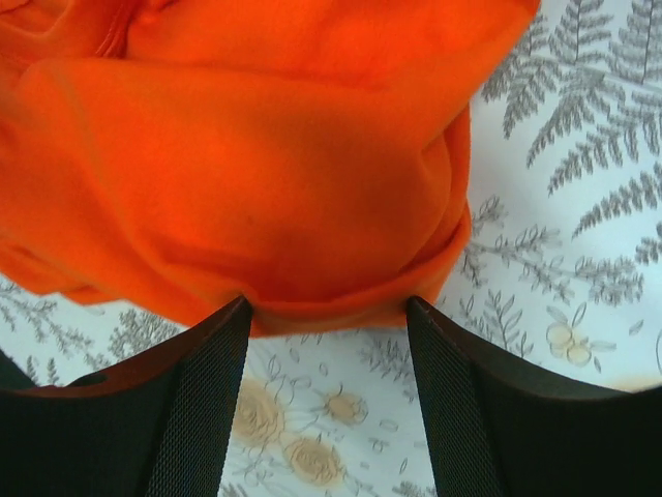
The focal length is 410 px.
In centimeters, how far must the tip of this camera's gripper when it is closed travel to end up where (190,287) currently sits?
5.2

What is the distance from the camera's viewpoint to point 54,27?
0.560 ft

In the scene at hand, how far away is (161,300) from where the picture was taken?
170mm

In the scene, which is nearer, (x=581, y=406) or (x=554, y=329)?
(x=581, y=406)

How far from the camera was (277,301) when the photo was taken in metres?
0.15

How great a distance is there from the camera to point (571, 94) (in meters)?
0.14

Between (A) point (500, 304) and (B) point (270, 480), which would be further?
(B) point (270, 480)

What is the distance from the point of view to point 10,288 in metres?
0.25

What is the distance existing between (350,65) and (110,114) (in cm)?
10.0

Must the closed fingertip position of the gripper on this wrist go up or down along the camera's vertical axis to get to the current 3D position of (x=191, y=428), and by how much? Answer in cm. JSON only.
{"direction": "down", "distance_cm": 1.9}

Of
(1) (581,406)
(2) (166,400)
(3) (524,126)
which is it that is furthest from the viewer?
(3) (524,126)

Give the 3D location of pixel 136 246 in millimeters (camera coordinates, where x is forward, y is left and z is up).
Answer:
(160, 77, 2)

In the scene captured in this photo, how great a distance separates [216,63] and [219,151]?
3.2cm

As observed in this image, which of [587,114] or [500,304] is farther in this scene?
[500,304]

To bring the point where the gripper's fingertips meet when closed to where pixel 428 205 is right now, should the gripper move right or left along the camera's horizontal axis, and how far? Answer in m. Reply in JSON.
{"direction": "right", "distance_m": 0.032}

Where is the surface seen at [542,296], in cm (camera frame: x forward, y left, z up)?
(15.4, -8.1, -1.7)

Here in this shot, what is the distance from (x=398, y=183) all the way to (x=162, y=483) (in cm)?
9.7

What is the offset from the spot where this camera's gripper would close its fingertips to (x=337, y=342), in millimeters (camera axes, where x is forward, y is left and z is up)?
(37, -4, -22)

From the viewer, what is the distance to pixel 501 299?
0.16 meters

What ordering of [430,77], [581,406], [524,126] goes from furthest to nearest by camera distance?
[524,126] > [430,77] > [581,406]

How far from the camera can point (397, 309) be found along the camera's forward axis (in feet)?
0.50

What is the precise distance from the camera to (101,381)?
7.3 centimetres

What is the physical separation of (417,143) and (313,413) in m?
0.14

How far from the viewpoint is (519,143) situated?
5.70 inches

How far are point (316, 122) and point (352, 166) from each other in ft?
0.06

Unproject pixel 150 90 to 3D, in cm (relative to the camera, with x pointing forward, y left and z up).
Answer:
(15.4, 6.9, 6.2)

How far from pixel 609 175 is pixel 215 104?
13.9 centimetres
